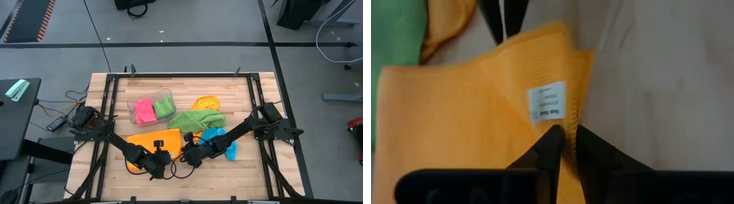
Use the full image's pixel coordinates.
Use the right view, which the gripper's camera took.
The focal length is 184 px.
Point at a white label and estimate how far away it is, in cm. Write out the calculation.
Position in the image: (547, 102)
Edges: (546, 85), (551, 119)
Apparent size = √((551 − 546)² + (119 − 85)²) = 34 px
True size ≈ 2.1 cm
Distance = focal length × true size / apparent size = 184 × 2.1 / 34 = 11.4 cm
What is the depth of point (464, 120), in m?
0.148
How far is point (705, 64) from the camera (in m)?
0.129
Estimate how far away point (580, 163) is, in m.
0.091
